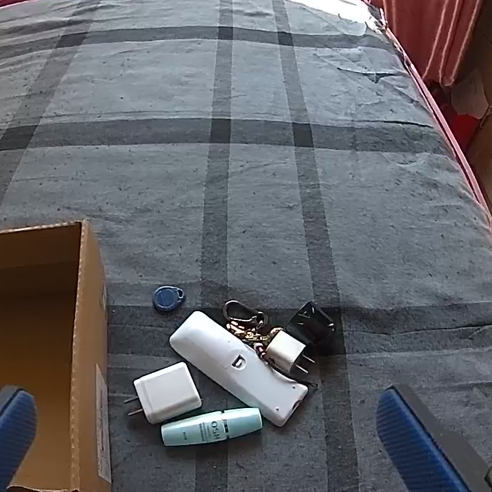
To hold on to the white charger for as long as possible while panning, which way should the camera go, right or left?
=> Left
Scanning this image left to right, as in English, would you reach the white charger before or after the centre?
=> Before
